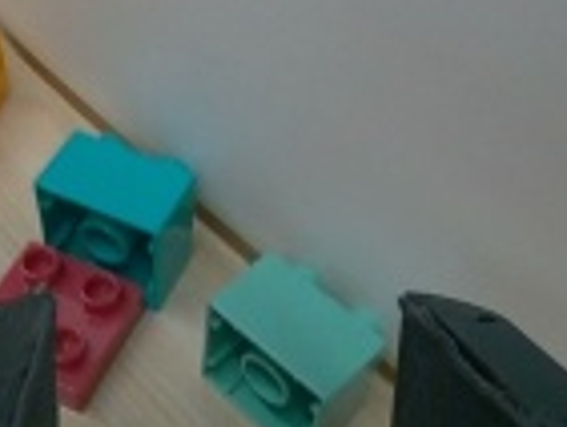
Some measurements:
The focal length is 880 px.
the bricks @ column 82, row 320 depth from viewpoint = 193 millimeters
the bricks @ column 82, row 320 → point column 86, row 143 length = 41 millimeters
point column 166, row 352 depth estimate = 202 millimeters
